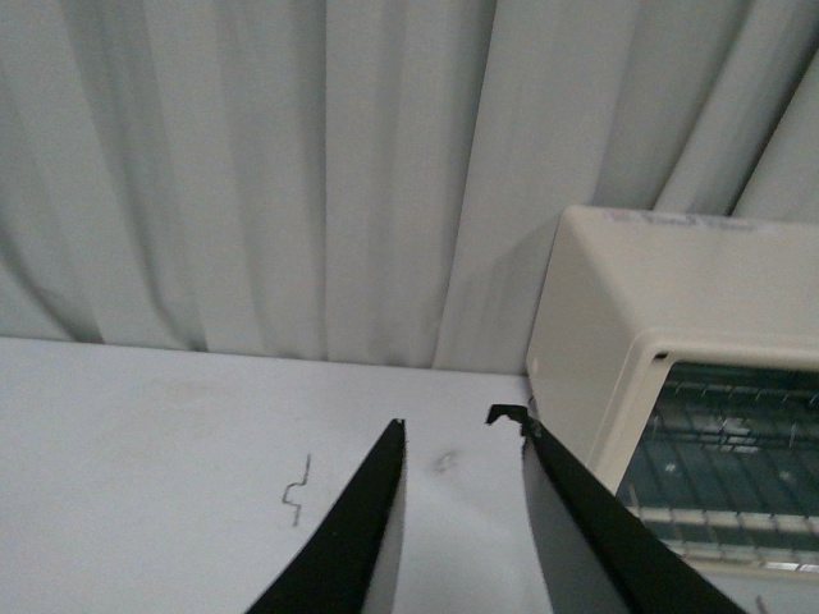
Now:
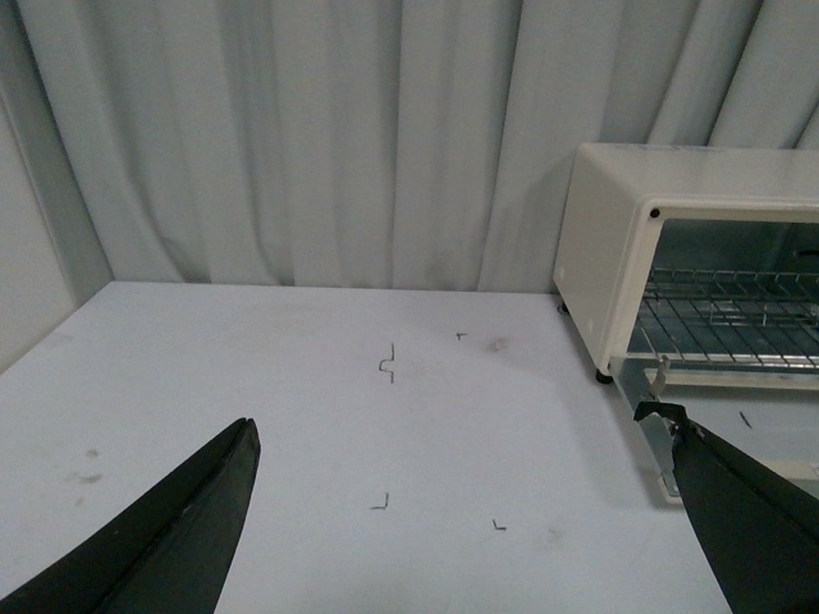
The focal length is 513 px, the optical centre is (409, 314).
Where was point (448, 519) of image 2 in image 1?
out of view
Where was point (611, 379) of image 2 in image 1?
hidden
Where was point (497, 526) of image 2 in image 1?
out of view
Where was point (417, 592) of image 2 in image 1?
out of view
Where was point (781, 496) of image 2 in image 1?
on the gripper
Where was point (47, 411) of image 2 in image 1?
out of view
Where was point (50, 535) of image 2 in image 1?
out of view
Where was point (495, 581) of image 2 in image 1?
out of view
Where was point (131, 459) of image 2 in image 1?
out of view
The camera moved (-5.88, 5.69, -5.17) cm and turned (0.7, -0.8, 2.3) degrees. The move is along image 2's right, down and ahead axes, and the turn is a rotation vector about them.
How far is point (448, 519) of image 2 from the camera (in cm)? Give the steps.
Match in image 1: out of view, so can't triangulate
Depth by eye ≈ 38.6 cm
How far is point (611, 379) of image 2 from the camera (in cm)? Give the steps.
Match in image 1: hidden, so can't triangulate
Depth by eye ≈ 52.6 cm
